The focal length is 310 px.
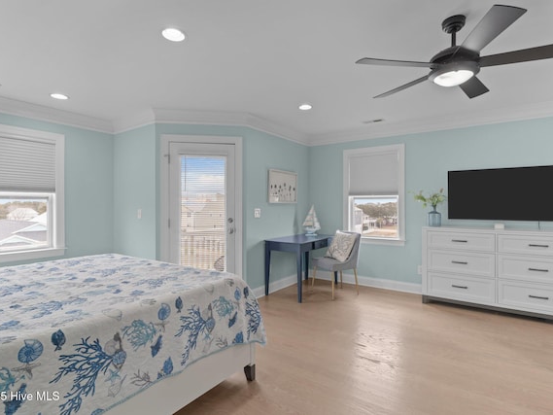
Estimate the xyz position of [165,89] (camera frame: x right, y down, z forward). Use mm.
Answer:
(-1122, -1192, 3188)

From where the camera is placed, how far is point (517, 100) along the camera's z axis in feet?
11.3

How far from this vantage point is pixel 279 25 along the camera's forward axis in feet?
6.66

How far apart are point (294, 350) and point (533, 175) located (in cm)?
334

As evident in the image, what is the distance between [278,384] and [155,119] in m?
3.22

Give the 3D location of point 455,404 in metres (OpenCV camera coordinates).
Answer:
(1.12, 1.24, 1.94)

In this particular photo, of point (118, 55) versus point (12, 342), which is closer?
point (12, 342)

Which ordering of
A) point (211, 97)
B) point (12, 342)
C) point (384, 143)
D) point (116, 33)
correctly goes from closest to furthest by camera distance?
point (12, 342) → point (116, 33) → point (211, 97) → point (384, 143)

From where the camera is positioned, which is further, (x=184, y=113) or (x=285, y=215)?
(x=285, y=215)

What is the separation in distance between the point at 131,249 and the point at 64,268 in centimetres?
176

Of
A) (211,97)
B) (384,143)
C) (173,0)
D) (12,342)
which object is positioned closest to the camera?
(12,342)

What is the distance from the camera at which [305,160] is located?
526 cm

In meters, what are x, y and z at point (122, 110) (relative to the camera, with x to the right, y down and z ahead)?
(-1.88, -1.19, 3.85)

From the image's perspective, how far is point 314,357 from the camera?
2.56m

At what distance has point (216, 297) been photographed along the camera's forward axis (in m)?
1.98

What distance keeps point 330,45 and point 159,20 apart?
3.83 ft

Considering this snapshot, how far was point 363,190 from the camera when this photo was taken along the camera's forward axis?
4.81m

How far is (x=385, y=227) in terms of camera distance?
466 cm

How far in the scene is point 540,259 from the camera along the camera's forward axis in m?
3.24

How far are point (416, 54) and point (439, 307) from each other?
2910 millimetres

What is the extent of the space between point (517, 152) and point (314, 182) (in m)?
2.77

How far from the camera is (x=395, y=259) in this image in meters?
4.51

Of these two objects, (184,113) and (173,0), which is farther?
(184,113)
